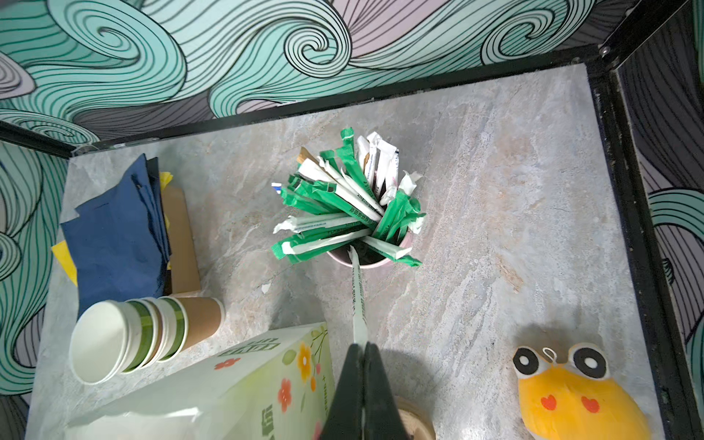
How much distance separates the camera from the point at (189, 264)?
46.6 centimeters or so.
Distance of the point at (538, 307) from the lens?
I'd estimate 35.2 centimeters.
Distance of the point at (74, 131) from the lens?
Around 58.2 centimeters.
what depth is the point at (607, 217) at
35.1 centimeters, roughly.
